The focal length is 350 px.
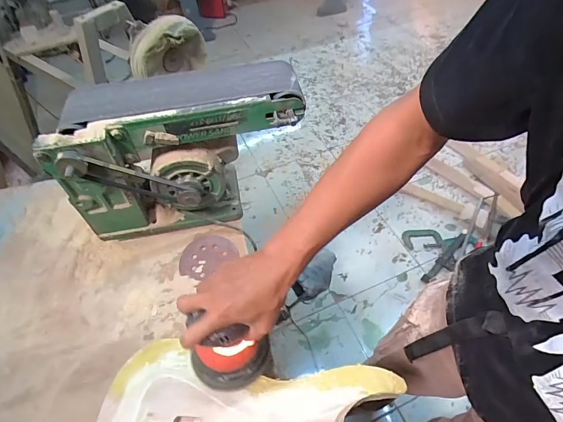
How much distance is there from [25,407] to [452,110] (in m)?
0.73

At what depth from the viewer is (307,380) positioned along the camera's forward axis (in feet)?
1.71

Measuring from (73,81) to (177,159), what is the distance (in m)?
0.94

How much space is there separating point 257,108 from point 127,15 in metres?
0.80

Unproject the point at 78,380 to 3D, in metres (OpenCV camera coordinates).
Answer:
(-0.336, 0.281, 0.573)

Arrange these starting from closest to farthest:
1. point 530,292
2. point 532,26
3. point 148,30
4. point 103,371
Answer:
point 532,26
point 530,292
point 103,371
point 148,30

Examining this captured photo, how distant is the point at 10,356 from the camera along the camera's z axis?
598mm

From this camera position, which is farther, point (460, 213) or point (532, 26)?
point (460, 213)

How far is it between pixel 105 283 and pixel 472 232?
57.48 inches

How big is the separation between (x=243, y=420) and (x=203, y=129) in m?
0.45

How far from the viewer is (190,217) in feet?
2.41

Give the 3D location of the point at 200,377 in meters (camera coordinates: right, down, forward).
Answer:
(-0.122, 0.252, 0.521)

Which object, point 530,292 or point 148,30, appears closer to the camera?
point 530,292

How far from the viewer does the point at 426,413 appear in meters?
1.13

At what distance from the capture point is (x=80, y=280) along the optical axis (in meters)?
0.68

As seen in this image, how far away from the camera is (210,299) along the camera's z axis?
1.411 ft

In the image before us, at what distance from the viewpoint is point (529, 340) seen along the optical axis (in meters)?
0.30

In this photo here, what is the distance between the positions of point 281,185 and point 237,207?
3.346 ft

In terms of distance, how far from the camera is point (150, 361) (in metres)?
0.54

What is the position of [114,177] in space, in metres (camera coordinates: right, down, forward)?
(-0.292, -0.059, 0.604)

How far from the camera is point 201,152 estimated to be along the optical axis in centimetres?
63.3

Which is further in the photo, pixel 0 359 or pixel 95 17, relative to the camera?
pixel 95 17

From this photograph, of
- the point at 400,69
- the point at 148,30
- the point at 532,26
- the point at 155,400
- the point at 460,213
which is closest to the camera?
the point at 532,26
